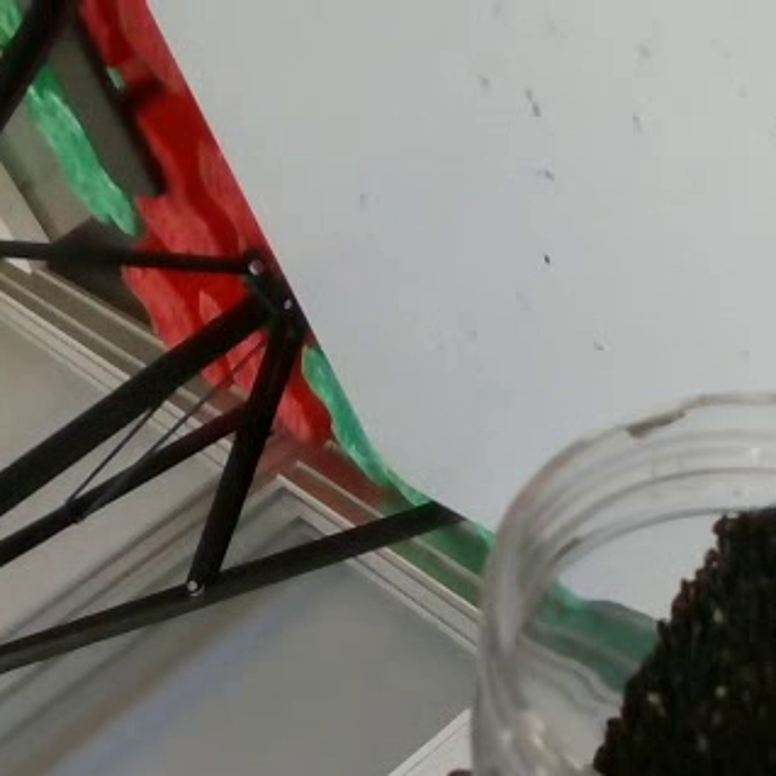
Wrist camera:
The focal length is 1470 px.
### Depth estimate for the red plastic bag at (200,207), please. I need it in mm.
Approximately 927 mm

